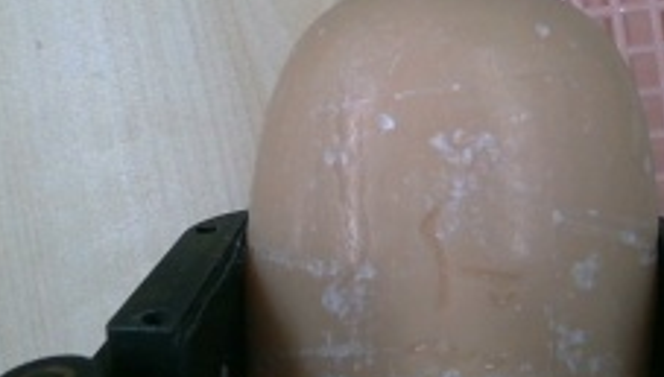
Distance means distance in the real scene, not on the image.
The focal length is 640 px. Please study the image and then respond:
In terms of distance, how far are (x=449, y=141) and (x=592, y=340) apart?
27mm

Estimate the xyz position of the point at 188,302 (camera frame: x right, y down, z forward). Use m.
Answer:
(-0.015, 0.012, 0.069)

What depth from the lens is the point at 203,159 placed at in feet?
0.535

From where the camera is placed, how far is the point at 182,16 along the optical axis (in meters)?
0.166

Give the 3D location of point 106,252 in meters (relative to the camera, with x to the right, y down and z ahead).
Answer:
(-0.056, 0.016, 0.164)

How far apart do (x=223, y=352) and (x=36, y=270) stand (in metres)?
0.108

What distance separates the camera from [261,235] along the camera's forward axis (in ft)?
0.255

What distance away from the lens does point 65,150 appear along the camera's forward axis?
0.166 meters

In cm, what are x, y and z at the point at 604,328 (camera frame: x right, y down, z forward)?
(3.1, 1.6, 6.9)

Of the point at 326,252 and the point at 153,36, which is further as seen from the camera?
the point at 153,36

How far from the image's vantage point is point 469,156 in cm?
6.8

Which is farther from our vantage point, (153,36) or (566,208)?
(153,36)

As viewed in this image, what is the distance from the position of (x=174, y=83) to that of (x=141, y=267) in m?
0.047

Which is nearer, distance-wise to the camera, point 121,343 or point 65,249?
point 121,343

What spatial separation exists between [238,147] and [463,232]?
10.4 centimetres

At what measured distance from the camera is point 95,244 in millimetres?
164

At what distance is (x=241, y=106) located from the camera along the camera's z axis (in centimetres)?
16.3

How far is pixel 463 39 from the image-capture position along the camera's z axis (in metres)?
0.072

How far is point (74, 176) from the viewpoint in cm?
16.5

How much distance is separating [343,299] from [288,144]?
0.064ft

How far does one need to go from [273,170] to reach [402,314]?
23 mm
